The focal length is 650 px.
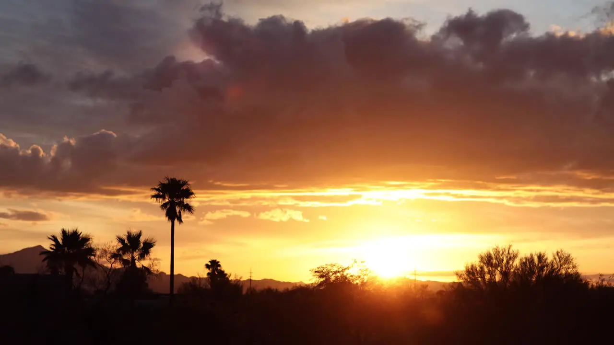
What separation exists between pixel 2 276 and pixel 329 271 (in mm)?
30872

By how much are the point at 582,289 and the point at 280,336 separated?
3049cm

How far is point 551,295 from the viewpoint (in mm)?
63500

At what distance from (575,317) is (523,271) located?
13203 mm

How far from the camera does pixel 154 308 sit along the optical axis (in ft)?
197

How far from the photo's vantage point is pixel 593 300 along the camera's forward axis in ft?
203

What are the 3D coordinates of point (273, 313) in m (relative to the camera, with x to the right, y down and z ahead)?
(-3.21, 13.41, 61.97)

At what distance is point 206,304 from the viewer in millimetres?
55000

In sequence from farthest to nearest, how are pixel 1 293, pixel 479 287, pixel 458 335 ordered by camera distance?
pixel 479 287 → pixel 458 335 → pixel 1 293

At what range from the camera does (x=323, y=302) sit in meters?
64.3

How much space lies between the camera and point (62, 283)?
5616 centimetres

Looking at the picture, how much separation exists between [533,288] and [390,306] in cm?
1484

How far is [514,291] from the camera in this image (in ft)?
224

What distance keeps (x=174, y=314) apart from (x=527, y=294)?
1406 inches

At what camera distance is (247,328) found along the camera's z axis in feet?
182

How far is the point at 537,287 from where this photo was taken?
67.9 metres

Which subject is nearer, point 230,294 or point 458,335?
point 458,335

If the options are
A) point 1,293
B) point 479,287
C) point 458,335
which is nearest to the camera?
point 1,293

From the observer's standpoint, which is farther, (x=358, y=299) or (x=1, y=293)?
(x=358, y=299)

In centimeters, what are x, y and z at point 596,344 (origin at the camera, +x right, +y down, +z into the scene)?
(2560, 1525, 5775)

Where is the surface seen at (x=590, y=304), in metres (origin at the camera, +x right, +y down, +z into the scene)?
(26.58, 12.38, 61.16)

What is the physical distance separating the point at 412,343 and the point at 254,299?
57.4 feet
